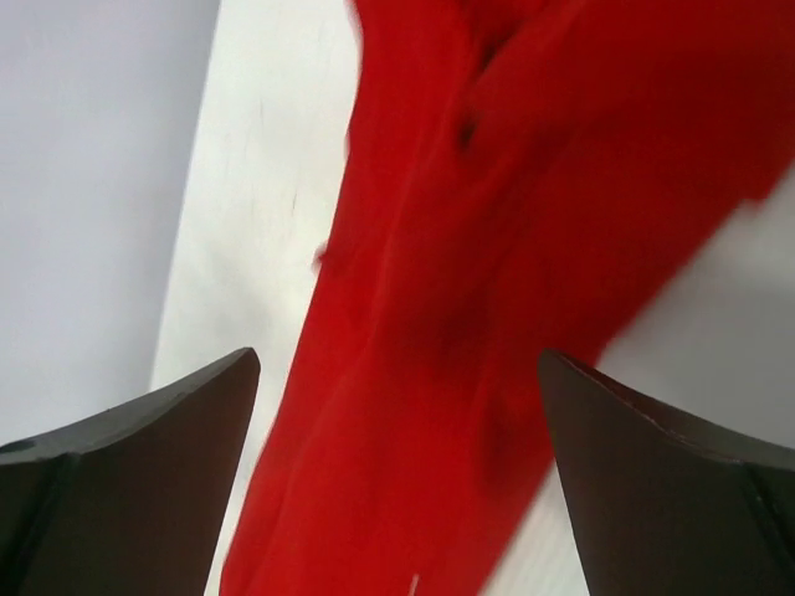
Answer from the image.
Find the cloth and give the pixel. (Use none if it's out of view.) [497, 248]
